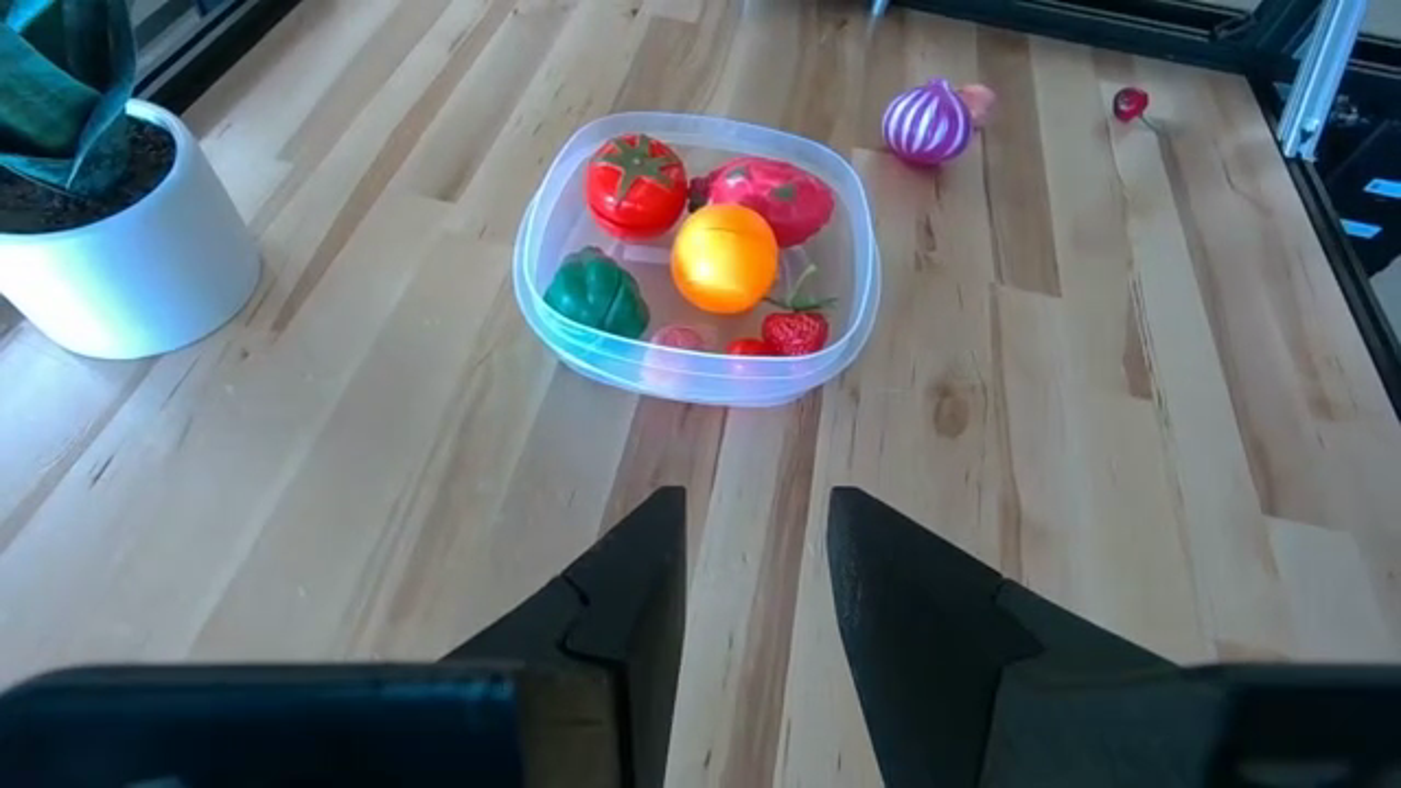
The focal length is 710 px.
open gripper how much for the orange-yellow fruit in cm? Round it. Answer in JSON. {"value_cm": 5}
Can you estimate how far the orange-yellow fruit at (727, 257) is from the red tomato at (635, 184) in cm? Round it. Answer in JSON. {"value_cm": 6}
